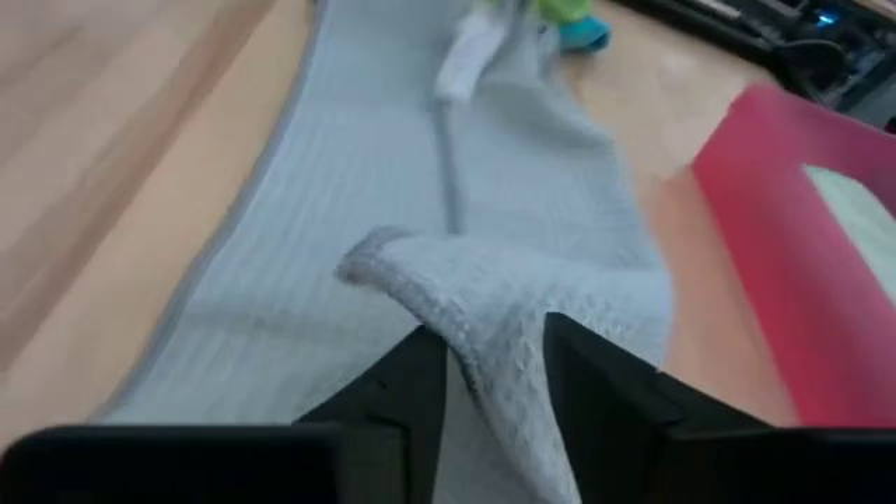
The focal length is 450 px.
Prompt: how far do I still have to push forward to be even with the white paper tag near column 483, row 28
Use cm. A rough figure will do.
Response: 25 centimetres

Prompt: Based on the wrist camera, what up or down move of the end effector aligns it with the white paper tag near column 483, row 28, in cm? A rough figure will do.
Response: Up by 9 centimetres

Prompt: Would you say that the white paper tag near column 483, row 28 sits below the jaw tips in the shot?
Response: No

